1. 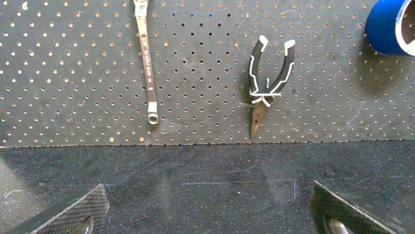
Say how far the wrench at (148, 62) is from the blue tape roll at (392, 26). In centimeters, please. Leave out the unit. 32.8
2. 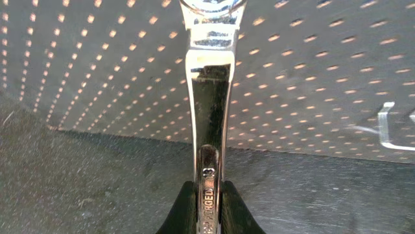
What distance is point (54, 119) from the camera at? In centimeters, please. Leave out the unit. 32.4
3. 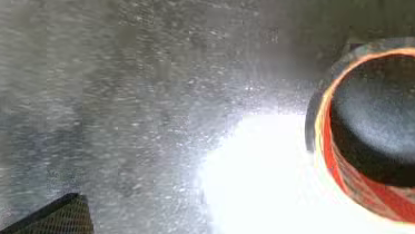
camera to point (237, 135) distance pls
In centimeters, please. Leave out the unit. 24.3
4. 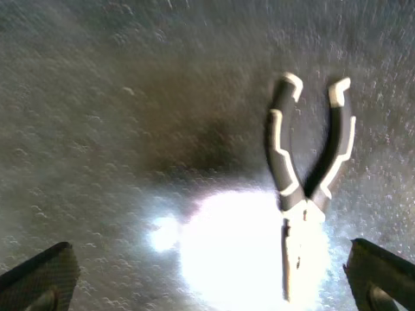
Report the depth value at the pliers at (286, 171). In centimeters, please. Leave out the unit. 20.2
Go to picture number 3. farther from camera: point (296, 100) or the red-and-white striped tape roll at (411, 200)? point (296, 100)
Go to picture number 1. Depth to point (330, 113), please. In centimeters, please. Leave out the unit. 35.9
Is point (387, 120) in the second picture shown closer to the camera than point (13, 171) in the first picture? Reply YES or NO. YES
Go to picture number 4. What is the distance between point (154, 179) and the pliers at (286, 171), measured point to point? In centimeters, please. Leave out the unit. 9.6
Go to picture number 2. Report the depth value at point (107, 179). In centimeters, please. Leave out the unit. 30.2
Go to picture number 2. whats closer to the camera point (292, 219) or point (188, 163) point (292, 219)
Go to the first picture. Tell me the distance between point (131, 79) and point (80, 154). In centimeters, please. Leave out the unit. 15.4
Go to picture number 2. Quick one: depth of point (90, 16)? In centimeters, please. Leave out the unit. 16.6
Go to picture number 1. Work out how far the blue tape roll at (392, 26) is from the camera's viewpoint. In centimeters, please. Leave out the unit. 26.8
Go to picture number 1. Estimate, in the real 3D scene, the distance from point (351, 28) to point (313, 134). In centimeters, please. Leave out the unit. 17.6
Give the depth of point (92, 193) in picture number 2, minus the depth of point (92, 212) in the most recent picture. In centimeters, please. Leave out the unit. 9.2
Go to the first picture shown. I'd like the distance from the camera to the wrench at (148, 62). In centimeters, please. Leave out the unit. 31.1
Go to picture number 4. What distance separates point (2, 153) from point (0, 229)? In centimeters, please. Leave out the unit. 5.6
